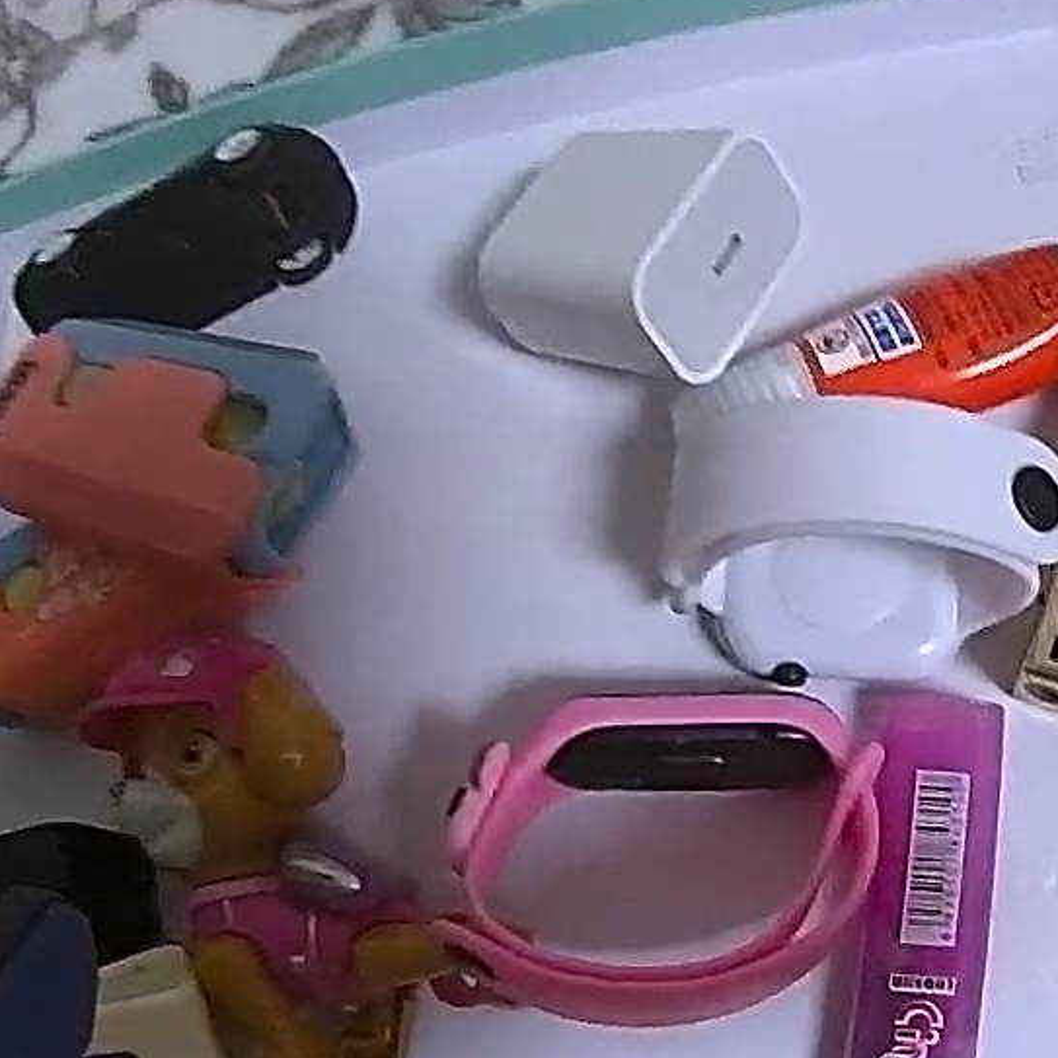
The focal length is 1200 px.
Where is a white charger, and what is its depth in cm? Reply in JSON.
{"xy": [649, 250], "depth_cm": 18.3}
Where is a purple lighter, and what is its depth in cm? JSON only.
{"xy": [912, 951], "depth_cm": 16.4}
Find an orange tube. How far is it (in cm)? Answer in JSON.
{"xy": [971, 328], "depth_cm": 18.8}
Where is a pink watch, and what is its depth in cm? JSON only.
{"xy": [659, 854], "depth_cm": 18.8}
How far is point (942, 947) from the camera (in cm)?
16.3
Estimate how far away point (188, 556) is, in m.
0.180
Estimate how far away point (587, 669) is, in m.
0.202
